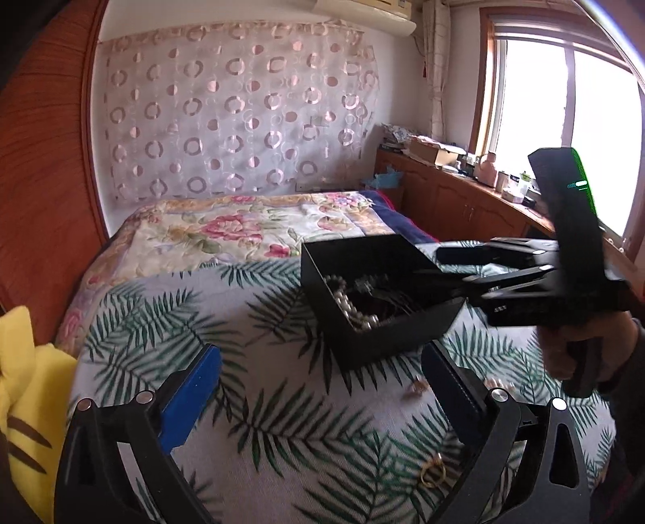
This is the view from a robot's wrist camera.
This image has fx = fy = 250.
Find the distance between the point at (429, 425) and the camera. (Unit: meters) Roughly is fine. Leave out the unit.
0.16

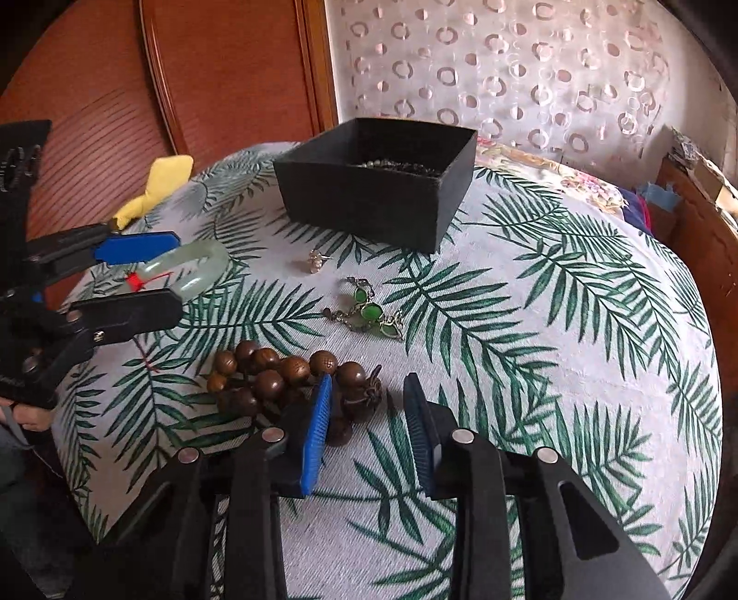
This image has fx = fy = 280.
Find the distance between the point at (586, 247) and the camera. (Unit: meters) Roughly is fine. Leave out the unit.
0.18

